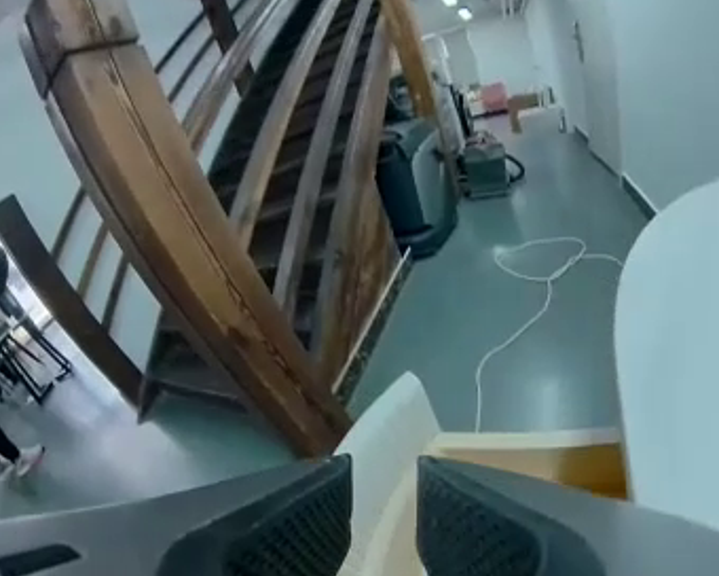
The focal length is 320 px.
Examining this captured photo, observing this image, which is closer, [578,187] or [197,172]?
[197,172]

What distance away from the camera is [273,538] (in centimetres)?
6.0

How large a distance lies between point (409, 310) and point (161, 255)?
114.7cm

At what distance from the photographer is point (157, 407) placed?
1.54 meters

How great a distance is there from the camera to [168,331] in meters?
1.68

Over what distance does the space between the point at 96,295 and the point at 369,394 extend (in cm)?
156.6

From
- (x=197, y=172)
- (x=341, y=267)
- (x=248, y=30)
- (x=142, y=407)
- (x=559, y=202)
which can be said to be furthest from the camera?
(x=559, y=202)

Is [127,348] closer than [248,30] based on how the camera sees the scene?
No

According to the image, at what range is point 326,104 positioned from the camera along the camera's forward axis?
104.9 centimetres

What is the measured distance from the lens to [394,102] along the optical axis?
215.2 centimetres

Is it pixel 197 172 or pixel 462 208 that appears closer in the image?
pixel 197 172

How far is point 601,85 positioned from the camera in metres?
1.71

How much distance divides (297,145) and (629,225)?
186.3cm

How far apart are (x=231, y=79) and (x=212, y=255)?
444 mm

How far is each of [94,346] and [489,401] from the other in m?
1.90

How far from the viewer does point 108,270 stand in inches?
62.24

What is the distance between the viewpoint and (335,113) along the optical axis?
3.436ft

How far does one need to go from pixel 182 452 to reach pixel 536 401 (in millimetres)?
1406

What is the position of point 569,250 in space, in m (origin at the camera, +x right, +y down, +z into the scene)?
(1.031, -0.194, 1.381)

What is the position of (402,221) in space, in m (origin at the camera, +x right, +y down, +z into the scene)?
(0.239, -0.374, 1.755)

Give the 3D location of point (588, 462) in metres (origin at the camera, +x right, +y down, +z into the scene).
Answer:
(0.195, 0.149, 0.211)

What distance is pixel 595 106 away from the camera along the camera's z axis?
199.3cm

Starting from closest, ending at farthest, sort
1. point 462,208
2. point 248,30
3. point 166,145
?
point 166,145
point 248,30
point 462,208
